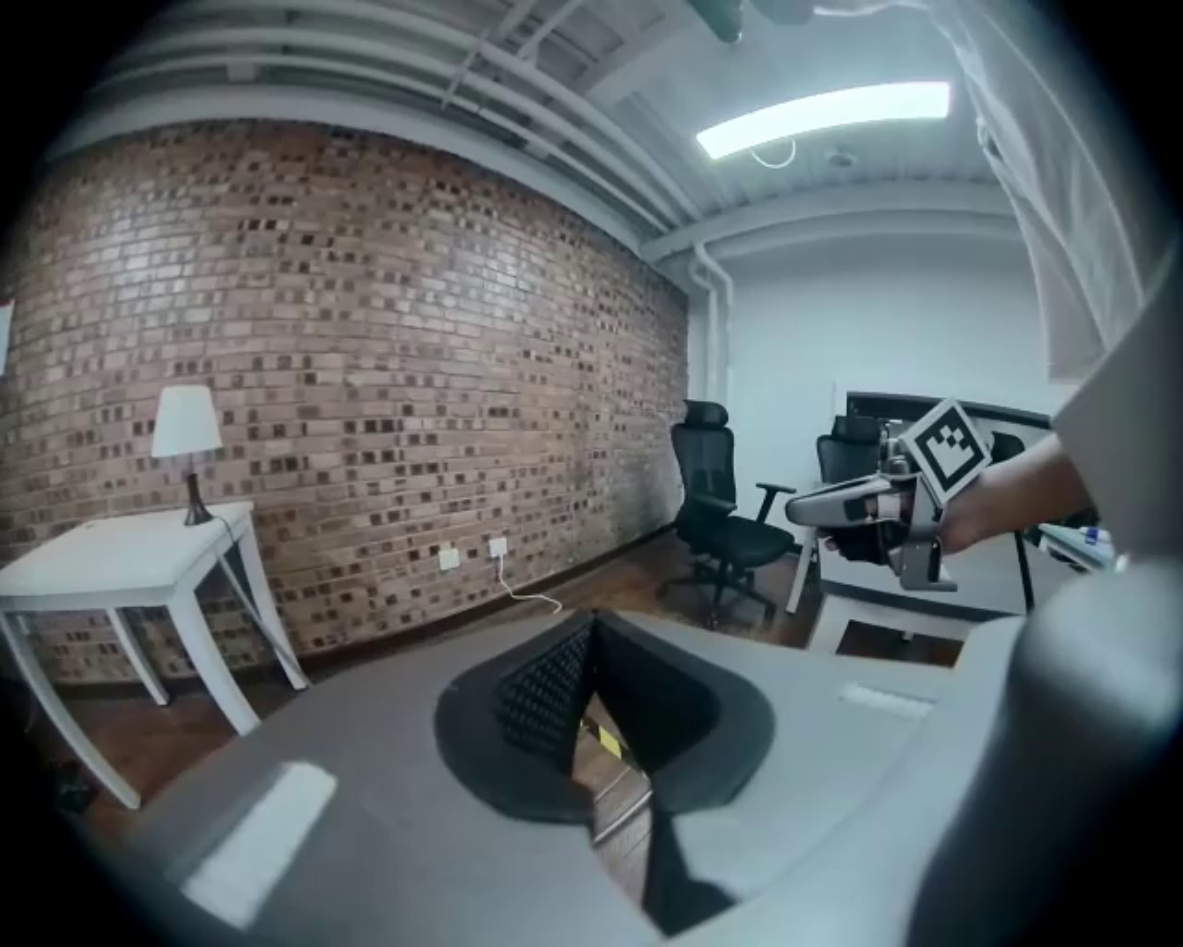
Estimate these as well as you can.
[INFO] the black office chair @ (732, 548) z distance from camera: 1183 mm
